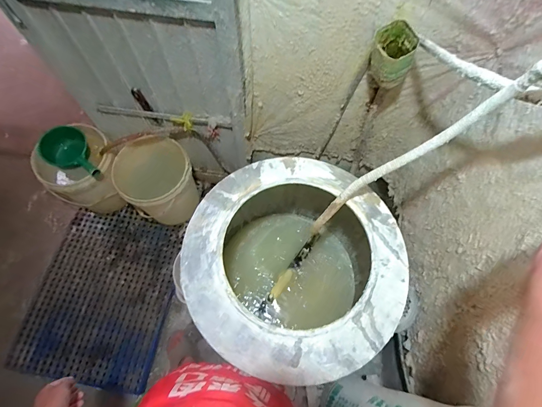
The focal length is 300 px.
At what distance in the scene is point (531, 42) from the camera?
0.71 m

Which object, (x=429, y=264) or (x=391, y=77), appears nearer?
(x=391, y=77)

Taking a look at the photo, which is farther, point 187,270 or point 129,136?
point 129,136

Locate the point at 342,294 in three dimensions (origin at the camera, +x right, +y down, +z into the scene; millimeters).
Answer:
(226, 288, 949)

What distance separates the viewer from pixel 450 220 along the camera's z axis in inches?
35.78

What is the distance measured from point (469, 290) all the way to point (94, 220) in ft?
5.75

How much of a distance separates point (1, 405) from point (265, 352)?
1.44 m

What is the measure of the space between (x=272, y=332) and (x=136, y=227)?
1.32 m

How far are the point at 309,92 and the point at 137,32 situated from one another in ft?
1.83

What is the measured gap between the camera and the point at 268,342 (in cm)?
55.0

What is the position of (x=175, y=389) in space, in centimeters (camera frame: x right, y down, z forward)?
(-18.1, 35.2, 56.8)

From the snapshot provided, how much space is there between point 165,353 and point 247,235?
80.1cm

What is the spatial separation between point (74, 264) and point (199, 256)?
1307 mm

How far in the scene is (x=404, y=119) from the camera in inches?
42.20

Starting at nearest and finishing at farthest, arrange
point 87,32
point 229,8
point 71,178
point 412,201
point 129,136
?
point 229,8 < point 87,32 < point 412,201 < point 129,136 < point 71,178

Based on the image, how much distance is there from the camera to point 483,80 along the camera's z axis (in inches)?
22.01

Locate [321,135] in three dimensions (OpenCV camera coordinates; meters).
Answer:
(0.205, -0.277, 1.218)

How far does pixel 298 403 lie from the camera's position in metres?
1.35

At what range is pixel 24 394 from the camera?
4.249ft

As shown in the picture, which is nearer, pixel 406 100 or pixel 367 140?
pixel 406 100

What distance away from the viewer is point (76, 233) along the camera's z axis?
5.374 feet

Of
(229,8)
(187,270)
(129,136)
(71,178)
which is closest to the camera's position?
(187,270)

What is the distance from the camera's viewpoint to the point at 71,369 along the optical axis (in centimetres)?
134.2
